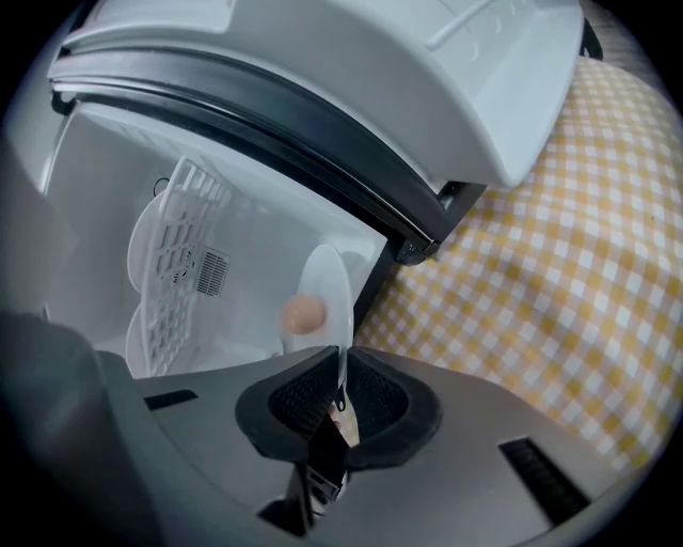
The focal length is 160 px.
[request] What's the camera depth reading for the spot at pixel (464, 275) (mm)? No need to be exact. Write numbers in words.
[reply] one hundred nineteen millimetres
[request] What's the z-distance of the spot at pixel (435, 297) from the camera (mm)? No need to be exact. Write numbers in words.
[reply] one hundred thirty-nine millimetres
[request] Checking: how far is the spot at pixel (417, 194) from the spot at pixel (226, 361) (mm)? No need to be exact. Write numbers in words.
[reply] four hundred forty-six millimetres
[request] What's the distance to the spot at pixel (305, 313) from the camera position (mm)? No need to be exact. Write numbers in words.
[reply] one hundred forty-six millimetres
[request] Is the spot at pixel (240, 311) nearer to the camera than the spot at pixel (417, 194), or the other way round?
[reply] the spot at pixel (417, 194)
